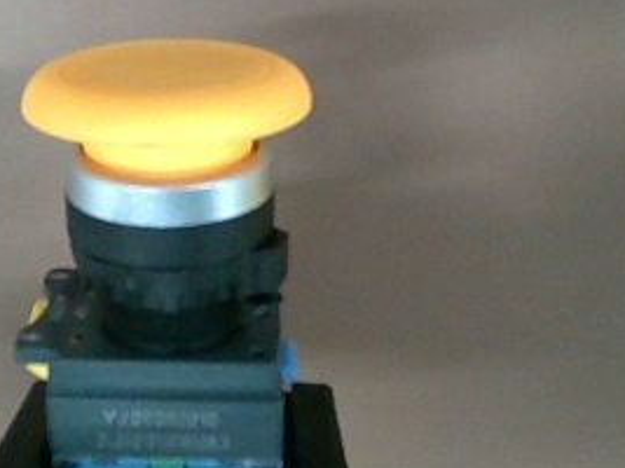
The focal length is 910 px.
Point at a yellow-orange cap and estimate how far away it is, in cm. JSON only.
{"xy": [165, 111], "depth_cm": 11.6}
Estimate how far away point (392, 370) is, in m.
0.22
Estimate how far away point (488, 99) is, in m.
0.20
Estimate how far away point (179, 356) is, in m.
0.12
